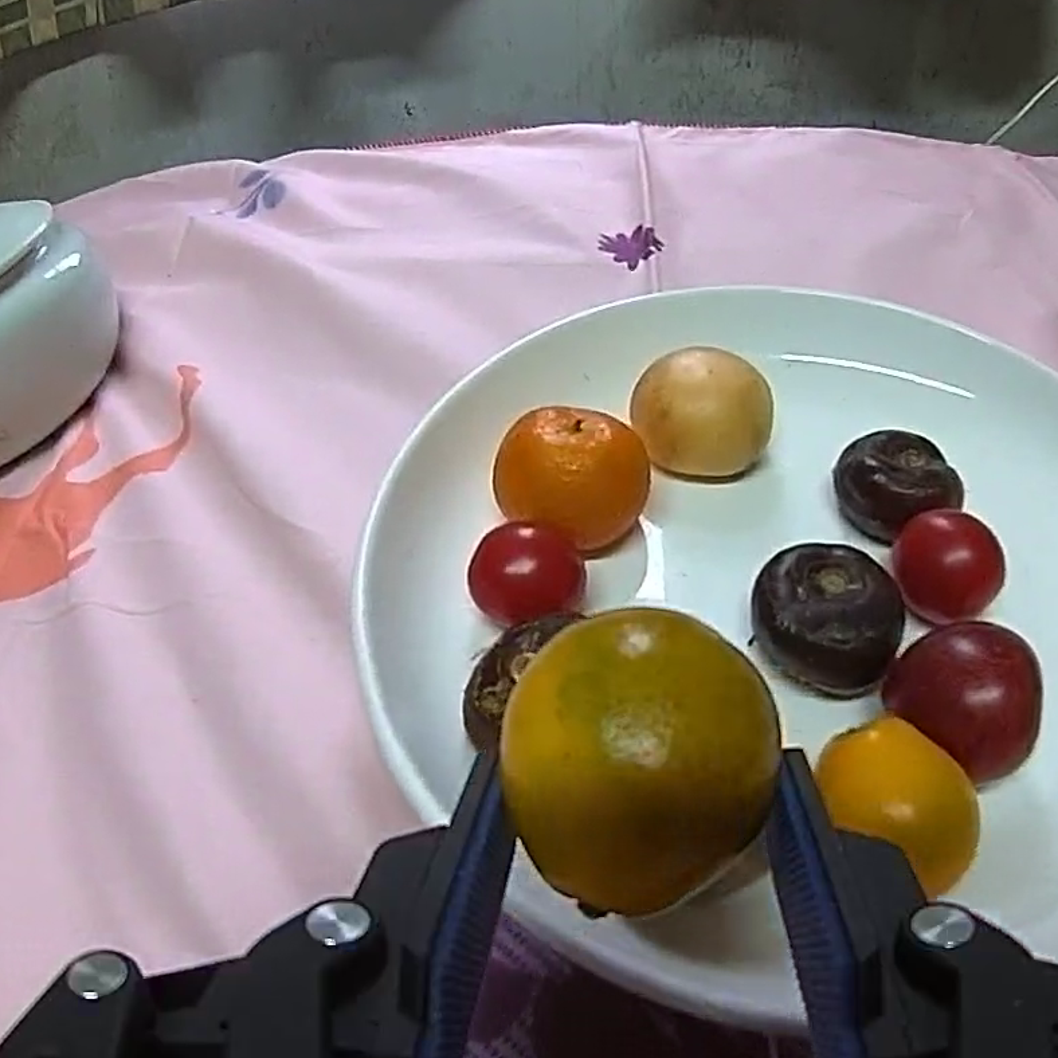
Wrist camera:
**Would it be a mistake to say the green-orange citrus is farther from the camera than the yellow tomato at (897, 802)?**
yes

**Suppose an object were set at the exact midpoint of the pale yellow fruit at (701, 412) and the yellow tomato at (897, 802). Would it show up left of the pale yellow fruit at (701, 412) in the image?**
no

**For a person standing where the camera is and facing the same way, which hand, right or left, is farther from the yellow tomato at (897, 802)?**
left

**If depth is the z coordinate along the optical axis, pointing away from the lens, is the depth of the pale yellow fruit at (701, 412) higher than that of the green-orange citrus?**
yes

